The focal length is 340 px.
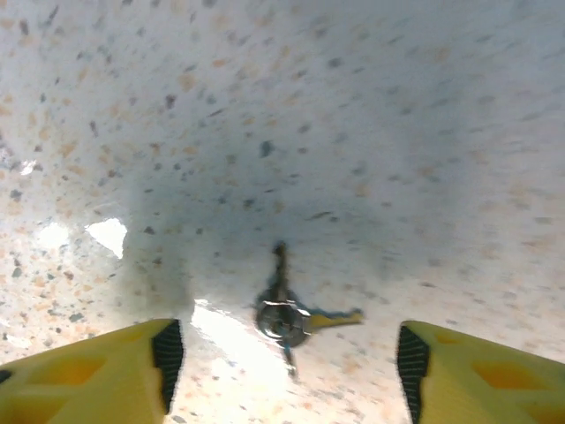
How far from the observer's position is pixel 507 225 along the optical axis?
0.11 metres

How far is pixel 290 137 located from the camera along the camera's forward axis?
0.310 ft

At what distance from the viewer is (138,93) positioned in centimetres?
8.8

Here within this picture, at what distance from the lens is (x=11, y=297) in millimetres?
97

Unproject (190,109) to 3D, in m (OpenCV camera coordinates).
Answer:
(-0.024, -0.027, 0.090)

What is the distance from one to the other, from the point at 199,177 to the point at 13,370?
57mm

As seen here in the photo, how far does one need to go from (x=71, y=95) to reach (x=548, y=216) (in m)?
0.14

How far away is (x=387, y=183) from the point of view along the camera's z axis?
0.330ft

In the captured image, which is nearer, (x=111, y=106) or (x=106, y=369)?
(x=106, y=369)

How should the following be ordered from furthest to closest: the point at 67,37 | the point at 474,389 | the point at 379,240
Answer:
the point at 379,240 > the point at 67,37 > the point at 474,389

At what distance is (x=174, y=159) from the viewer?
93 millimetres

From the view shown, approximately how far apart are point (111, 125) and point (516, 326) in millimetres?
143

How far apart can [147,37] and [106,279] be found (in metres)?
0.07

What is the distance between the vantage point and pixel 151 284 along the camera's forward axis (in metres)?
0.10

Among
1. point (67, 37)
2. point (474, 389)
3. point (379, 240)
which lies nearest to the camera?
point (474, 389)

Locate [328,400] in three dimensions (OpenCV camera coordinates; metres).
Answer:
(0.016, 0.065, 0.117)

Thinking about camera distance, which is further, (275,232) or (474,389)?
(275,232)

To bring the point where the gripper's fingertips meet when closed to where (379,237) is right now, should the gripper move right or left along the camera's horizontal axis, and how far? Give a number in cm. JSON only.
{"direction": "right", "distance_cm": 2.8}

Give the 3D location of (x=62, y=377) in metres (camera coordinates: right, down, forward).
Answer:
(-0.046, 0.034, 0.071)

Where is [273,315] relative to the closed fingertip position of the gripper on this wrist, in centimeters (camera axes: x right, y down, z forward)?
(-0.4, -0.2, 1.3)

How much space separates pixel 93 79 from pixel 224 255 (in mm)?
58

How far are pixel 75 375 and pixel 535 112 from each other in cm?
13.8

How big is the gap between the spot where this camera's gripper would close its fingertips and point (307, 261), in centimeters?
2.3

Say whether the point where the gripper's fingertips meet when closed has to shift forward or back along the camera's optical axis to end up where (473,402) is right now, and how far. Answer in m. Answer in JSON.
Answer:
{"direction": "back", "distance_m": 0.032}

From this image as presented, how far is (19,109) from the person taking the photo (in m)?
0.09

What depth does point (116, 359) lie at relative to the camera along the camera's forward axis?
6.8cm

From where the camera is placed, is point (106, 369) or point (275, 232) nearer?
point (106, 369)
